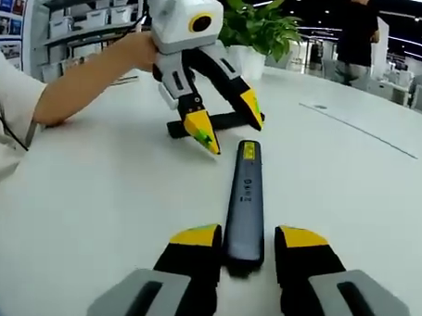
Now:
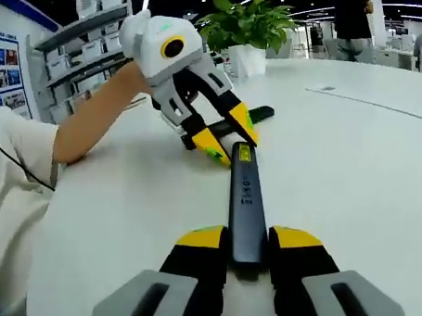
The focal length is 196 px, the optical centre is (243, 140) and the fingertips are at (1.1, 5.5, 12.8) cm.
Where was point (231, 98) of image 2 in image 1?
[241, 84]
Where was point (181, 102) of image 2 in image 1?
[184, 77]
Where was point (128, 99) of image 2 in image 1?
[122, 71]
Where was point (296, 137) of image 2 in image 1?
[285, 147]
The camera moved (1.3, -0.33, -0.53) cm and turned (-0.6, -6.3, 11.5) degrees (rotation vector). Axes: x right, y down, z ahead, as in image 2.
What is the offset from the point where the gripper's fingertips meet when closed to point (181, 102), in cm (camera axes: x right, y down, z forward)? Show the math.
Match in image 1: (184, 77)
Lens distortion: too large to triangulate
Estimated depth ≈ 21.1 cm
Right of the camera ≈ -7.0 cm
Down from the camera ≈ -4.3 cm
From the fingertips = (right, down, depth) - fingertips = (-7.0, -4.3, 21.1) - (1.1, 5.5, 12.8) = (-8.1, -9.8, 8.3) cm
Would the fingertips close on that exact spot? no
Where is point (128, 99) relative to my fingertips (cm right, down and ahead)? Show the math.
Match in image 1: (122, 71)
Lens distortion: too large to triangulate
Estimated depth ≈ 26.9 cm
Right of the camera ≈ -18.3 cm
Down from the camera ≈ -6.5 cm
From the fingertips = (right, down, depth) - fingertips = (-18.3, -6.5, 26.9) - (1.1, 5.5, 12.8) = (-19.4, -12.0, 14.1) cm
Would the fingertips close on that exact spot? no
